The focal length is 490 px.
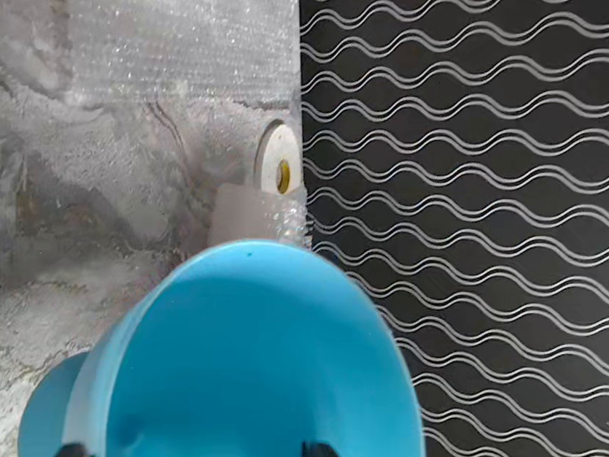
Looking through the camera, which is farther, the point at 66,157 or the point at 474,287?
the point at 474,287

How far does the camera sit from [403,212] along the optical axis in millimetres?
744

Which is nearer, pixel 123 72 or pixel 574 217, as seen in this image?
pixel 123 72

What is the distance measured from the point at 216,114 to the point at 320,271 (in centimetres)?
38.3

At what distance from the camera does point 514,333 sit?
0.727m

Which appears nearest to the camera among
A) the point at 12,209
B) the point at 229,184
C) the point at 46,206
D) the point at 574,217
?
the point at 12,209

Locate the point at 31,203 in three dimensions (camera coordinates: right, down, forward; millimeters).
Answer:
(-177, -15, 289)

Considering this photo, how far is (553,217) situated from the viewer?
2.226 ft

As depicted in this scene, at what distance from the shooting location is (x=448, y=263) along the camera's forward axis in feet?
2.418

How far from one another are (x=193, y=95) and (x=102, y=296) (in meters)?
0.196

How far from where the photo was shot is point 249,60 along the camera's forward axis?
53.8 cm

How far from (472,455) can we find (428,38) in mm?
555

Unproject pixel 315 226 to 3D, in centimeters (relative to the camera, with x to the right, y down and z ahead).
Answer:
(0.9, -0.4, 80.1)

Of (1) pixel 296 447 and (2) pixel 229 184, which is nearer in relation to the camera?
(1) pixel 296 447

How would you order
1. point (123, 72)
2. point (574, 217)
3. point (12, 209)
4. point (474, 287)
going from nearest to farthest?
point (12, 209) → point (123, 72) → point (574, 217) → point (474, 287)

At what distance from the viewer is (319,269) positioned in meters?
0.132

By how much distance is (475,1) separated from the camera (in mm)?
653

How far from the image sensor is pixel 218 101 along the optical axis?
485mm

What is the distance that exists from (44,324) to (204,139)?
0.231m

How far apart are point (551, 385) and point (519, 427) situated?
0.239ft

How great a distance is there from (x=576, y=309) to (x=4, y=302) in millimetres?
660

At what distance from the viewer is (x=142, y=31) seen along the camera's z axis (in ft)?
1.220

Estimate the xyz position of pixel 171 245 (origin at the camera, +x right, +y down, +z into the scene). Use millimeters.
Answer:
(-124, 14, 434)
